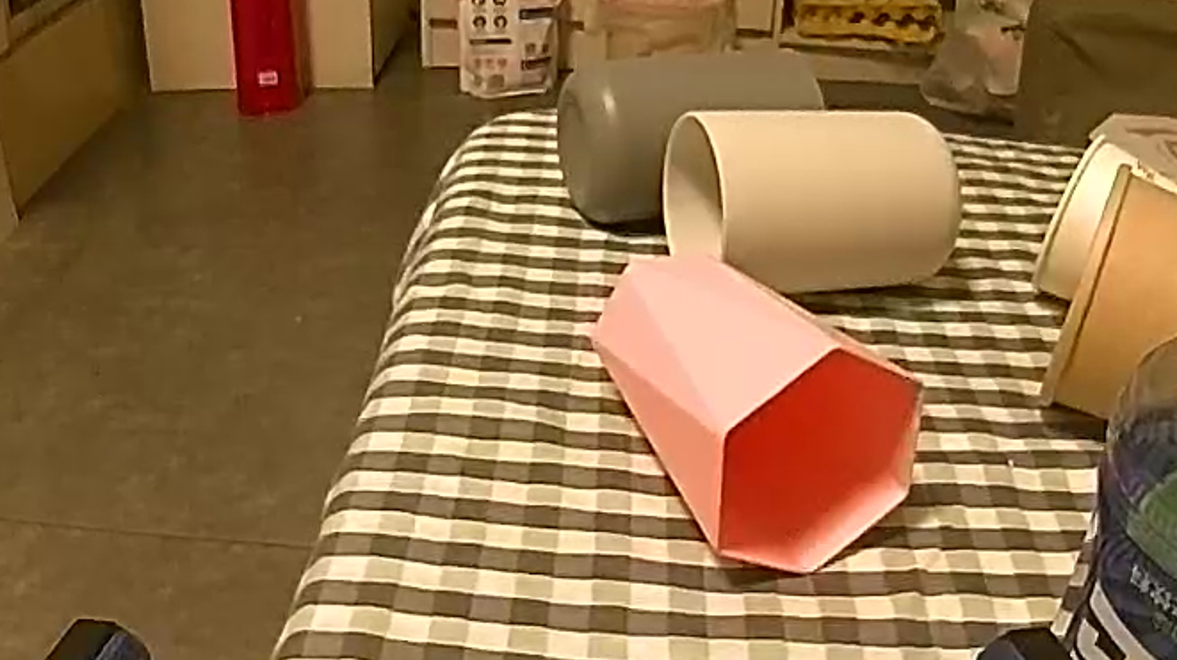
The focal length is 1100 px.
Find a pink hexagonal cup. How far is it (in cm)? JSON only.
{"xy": [782, 431], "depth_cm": 26.1}
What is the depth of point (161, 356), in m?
1.257
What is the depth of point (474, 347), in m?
0.373
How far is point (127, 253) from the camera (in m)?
1.470
